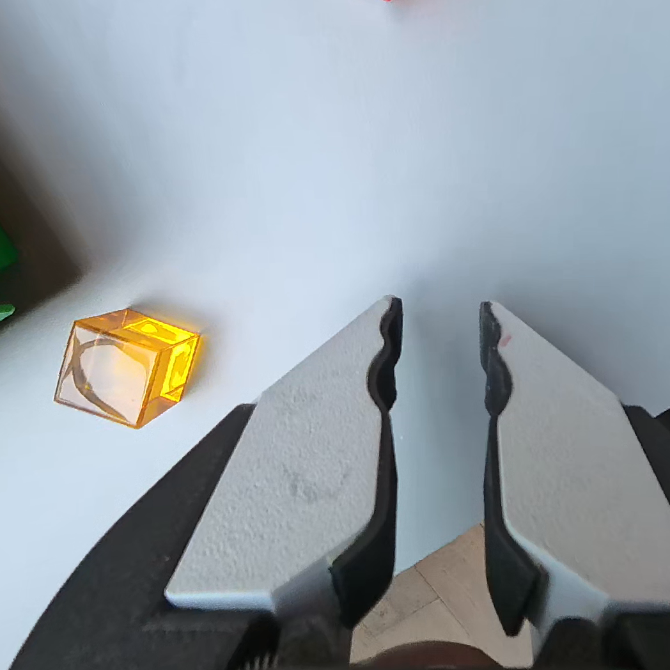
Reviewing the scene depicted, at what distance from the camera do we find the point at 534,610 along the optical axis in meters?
0.065

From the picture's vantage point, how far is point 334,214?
0.163 meters

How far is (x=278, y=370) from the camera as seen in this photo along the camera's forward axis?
175 millimetres

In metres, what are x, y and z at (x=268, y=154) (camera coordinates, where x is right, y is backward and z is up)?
(-0.017, -0.165, 0.054)

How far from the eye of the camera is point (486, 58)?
0.147 meters

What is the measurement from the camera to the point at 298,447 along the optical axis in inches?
3.44

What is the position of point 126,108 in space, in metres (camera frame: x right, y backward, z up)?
(-0.058, -0.171, 0.066)

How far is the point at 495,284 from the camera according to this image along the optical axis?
0.157 meters

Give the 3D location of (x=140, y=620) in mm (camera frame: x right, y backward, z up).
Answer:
(-22, -66, -34)

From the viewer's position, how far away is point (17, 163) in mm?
180

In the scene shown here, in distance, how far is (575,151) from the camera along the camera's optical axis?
14.6cm

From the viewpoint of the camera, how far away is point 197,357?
0.590 ft
